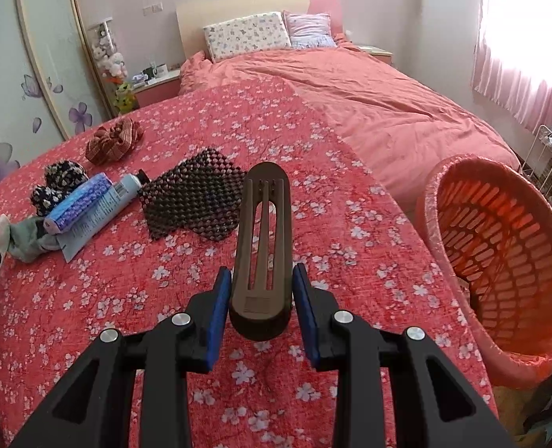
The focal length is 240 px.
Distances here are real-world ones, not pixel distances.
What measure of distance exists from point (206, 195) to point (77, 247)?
133 mm

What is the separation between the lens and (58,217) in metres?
0.14

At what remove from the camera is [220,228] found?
0.18 metres

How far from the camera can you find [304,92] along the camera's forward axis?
971mm

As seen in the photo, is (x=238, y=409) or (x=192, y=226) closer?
(x=238, y=409)

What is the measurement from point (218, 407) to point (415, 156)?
72.6 cm

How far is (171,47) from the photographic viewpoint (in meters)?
1.56

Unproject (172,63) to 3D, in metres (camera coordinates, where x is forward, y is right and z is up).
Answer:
(1.671, -0.902, 1.412)

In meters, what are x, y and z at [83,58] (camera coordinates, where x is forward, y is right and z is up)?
(1.210, -1.618, 1.391)

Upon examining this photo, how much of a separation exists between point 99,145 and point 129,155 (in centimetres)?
4.6

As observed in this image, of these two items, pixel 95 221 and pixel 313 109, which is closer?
pixel 95 221

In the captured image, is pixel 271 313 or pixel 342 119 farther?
pixel 342 119

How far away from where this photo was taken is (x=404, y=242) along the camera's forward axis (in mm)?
157

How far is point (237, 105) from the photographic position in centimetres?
32.2

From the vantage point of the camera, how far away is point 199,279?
15.1 centimetres

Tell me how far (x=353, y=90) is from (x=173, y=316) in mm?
1201

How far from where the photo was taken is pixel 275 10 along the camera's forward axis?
148.2 cm
